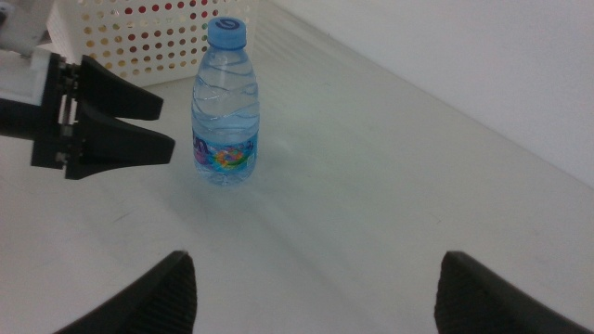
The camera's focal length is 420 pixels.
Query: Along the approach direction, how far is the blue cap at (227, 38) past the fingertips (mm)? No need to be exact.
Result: 251 mm.
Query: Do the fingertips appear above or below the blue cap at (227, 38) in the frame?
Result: Below.
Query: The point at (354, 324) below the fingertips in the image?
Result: Yes.
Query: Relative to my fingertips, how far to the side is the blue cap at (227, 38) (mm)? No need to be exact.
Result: 63 mm to the left.
